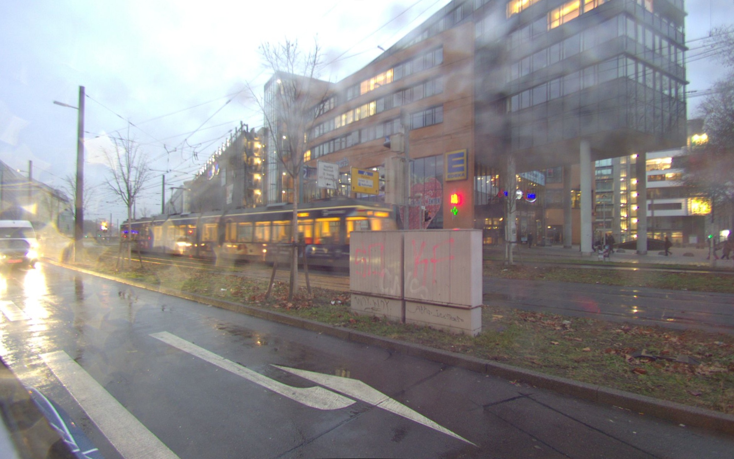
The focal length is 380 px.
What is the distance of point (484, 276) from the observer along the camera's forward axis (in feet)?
17.9

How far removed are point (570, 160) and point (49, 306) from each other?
45.6 meters

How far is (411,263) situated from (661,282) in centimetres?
1312

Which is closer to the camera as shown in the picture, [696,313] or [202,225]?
[696,313]

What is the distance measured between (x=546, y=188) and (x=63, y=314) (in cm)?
6977

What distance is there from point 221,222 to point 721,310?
23.6 metres

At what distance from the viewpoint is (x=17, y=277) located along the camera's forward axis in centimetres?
1805

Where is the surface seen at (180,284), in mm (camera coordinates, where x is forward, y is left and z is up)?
(11312, 5355, -1614)

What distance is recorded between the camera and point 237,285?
11.8 m

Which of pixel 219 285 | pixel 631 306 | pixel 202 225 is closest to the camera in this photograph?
pixel 631 306

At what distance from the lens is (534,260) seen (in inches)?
1126

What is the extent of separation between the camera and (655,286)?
494 inches

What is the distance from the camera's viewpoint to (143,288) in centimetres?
1074

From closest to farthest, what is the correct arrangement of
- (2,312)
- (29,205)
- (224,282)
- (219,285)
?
(2,312) < (219,285) < (224,282) < (29,205)

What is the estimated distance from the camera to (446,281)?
5.50 meters

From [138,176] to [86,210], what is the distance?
437 inches

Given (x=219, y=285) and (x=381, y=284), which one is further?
(x=219, y=285)

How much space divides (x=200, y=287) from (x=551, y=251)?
35479 millimetres

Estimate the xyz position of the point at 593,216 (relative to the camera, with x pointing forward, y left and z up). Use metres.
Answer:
(32.17, -19.55, 0.95)

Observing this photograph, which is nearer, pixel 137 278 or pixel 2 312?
pixel 2 312

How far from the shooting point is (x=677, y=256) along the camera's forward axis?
1347 inches

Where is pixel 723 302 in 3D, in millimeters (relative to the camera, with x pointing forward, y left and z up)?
(9652, -9168, -1824)

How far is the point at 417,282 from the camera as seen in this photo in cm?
581
